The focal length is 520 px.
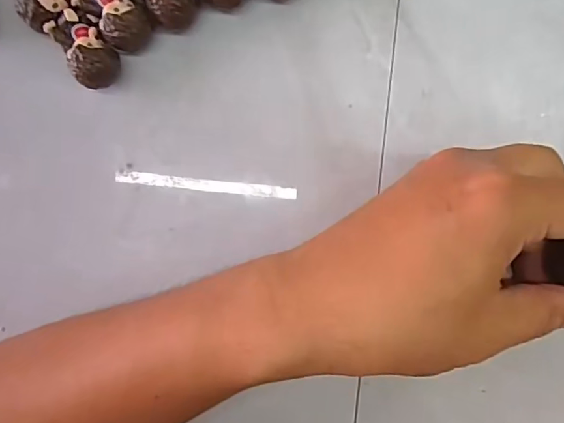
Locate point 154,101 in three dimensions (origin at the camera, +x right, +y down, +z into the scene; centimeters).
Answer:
(-6.9, -5.9, 27.3)

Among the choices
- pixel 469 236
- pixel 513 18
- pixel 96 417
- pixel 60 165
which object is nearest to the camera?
pixel 469 236

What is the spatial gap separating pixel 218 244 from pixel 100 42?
0.119m

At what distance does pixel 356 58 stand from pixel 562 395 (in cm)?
19.2

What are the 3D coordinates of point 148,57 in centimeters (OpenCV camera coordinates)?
(-7.1, -8.2, 27.1)

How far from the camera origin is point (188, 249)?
271mm

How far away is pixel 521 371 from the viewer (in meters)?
0.256

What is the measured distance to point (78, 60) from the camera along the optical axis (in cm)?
25.0

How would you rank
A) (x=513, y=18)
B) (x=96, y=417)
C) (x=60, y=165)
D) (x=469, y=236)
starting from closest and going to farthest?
(x=469, y=236) → (x=96, y=417) → (x=513, y=18) → (x=60, y=165)

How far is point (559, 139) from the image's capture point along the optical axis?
255 millimetres

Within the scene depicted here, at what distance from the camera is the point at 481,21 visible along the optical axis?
10.06 inches

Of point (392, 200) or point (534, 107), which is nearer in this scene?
point (392, 200)

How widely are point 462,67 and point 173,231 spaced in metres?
0.171

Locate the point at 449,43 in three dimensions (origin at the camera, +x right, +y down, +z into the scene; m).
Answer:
(0.085, -0.085, 0.258)

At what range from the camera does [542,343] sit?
0.254 meters

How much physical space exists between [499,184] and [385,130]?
0.293ft

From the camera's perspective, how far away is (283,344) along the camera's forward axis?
188 millimetres

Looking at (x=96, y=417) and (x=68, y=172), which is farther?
(x=68, y=172)

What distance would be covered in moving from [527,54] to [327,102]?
10.2cm

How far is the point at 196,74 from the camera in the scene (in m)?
0.272

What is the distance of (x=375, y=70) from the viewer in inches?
10.30
